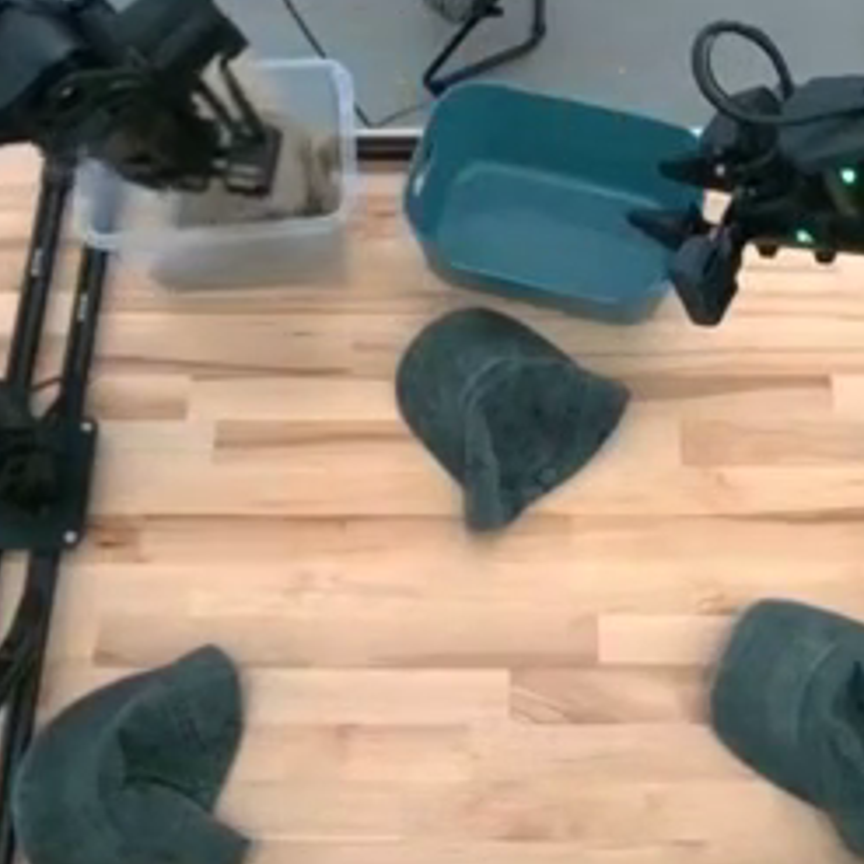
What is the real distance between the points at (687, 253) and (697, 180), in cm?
12.3
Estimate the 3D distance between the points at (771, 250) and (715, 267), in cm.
6.5
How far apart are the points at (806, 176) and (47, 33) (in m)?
0.469
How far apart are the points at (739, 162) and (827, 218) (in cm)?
6.9
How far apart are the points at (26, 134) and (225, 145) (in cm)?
17.2
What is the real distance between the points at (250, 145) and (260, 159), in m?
0.014
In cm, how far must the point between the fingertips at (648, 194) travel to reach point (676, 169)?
2.7
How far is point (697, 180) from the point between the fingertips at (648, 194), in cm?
3.7
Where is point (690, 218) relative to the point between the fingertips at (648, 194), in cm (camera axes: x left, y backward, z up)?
-1.7, 7.8, -2.4
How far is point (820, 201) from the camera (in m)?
0.687
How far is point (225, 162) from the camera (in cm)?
82.2
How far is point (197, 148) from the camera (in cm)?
83.2
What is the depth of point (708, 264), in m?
0.693
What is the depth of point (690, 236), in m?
0.708
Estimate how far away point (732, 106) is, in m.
0.694
